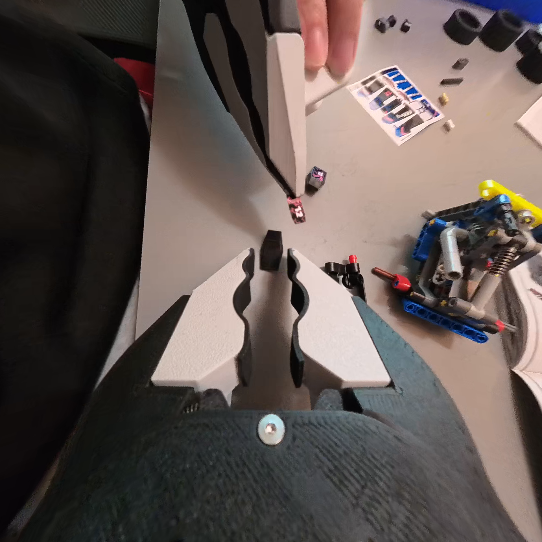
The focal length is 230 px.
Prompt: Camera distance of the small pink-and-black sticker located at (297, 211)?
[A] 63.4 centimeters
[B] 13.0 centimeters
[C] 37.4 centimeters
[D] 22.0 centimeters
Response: B

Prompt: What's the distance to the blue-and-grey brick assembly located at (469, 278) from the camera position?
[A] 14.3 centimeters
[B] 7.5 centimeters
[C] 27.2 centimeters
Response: A

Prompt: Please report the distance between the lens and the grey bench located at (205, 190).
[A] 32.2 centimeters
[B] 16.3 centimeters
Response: B

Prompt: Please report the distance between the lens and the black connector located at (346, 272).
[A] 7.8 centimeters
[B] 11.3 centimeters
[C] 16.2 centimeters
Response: C

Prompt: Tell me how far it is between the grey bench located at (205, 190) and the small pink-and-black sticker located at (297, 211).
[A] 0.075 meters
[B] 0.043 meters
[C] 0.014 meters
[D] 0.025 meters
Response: A

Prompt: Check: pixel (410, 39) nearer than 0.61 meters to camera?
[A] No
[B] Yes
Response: B

